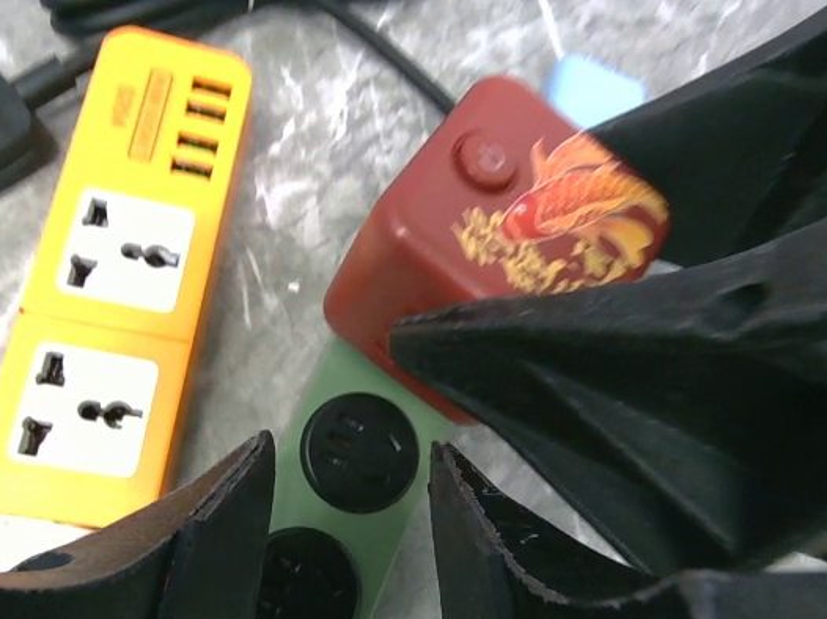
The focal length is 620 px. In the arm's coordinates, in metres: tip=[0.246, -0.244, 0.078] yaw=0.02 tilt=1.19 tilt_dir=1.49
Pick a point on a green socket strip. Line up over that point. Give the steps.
Green socket strip: at (354, 473)
Where the gripper would land: (324, 475)
Gap right in the image: about 0.009 m
Gap up in the image: about 0.001 m
Image right, in the arm's axes = (cos(yaw), sin(yaw)) = (cos(0.02), sin(0.02)) = (1.000, 0.020)
Image up, in the arm's axes = (-sin(yaw), cos(yaw)) = (-0.020, 1.000)
Move = gap right * image right + gap up * image up = 0.009 * (1.000, 0.020) + 0.001 * (-0.020, 1.000) = (0.009, 0.001) m
New position = tip + move = (0.246, -0.244) + (0.009, 0.001) = (0.255, -0.243) m
Distance to move = sqrt(0.009^2 + 0.001^2) = 0.009 m
Lined up to begin with (within 0.02 m)? 0.009 < 0.02, so yes
